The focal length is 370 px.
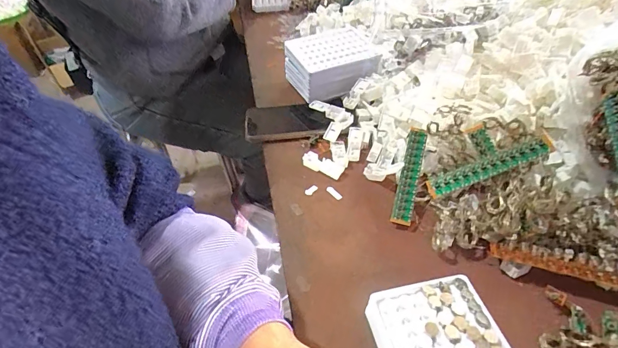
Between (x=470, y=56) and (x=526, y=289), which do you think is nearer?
(x=526, y=289)

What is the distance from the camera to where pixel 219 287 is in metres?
0.27

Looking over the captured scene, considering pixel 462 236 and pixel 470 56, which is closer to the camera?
pixel 462 236

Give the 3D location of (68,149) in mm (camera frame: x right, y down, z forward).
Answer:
(-143, -14, 218)

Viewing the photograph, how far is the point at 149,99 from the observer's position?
87.9 centimetres

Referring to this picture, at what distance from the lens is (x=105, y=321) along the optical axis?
206mm

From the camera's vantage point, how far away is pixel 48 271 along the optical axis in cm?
19.3

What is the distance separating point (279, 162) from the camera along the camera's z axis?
50.2cm

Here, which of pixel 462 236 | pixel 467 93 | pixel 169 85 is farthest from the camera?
pixel 169 85

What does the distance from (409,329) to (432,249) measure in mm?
105

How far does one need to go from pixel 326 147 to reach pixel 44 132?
353 millimetres

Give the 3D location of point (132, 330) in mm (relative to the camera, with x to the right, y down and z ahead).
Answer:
(-103, 92, 215)

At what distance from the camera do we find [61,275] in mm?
196

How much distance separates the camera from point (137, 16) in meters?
0.69

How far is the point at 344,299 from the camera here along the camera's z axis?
1.160 ft

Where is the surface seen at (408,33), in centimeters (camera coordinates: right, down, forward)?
(15.1, -21.3, 55.8)

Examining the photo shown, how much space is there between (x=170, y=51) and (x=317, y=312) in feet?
2.38

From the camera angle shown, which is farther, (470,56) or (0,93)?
(470,56)

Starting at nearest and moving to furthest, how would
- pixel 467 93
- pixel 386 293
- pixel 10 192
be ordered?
pixel 10 192
pixel 386 293
pixel 467 93

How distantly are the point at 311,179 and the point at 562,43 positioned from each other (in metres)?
0.40

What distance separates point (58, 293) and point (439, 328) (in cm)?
27.3

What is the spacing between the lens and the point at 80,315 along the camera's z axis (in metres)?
0.20

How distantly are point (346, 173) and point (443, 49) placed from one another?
248mm
